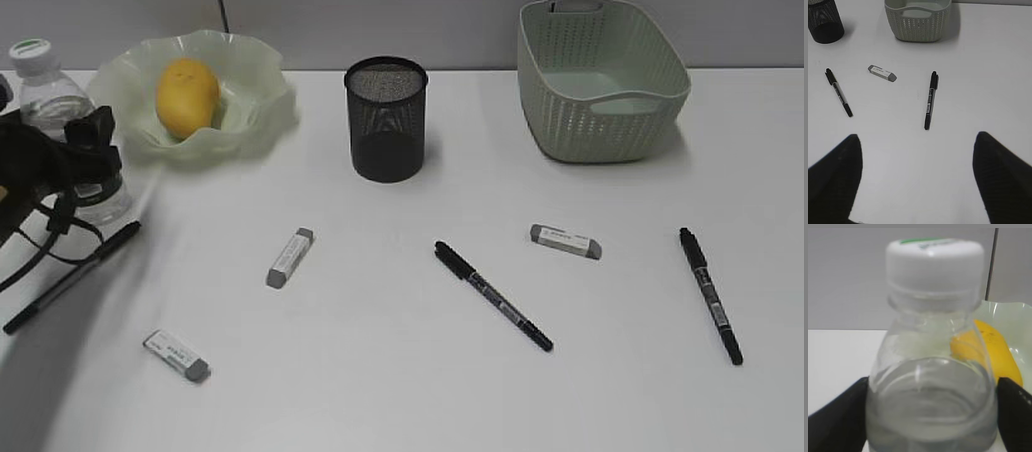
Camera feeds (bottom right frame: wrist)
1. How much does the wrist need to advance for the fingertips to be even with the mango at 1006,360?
4.0 inches
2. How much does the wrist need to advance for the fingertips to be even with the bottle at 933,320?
8.9 inches
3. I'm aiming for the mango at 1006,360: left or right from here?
Right
